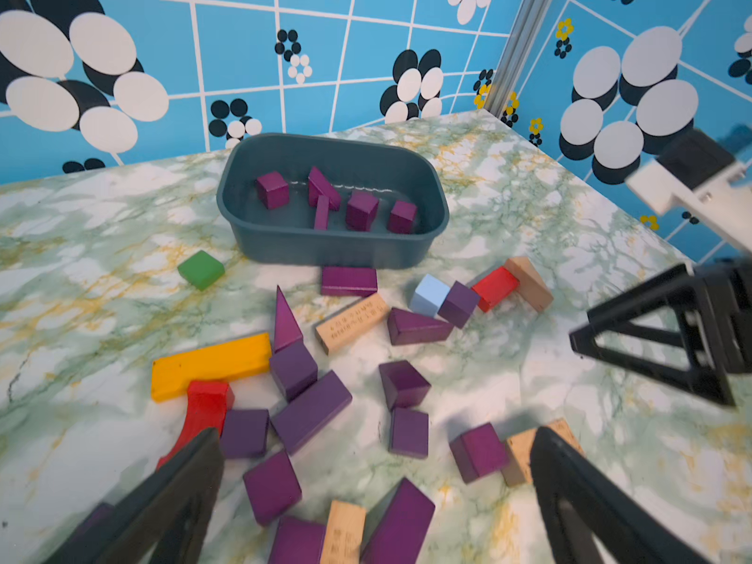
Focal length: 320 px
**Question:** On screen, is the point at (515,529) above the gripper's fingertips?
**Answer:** No

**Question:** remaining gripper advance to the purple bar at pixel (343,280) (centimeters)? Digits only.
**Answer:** 23.3

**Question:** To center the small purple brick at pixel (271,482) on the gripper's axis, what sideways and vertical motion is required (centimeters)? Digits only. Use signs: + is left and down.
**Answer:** (+6.5, +12.6)

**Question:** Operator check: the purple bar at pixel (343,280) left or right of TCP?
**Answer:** left

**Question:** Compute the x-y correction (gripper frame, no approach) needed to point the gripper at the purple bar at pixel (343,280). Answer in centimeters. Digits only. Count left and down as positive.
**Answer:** (+2.8, +8.0)

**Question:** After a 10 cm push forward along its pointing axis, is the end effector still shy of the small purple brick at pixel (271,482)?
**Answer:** No

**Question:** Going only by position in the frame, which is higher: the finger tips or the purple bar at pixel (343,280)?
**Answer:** The purple bar at pixel (343,280)

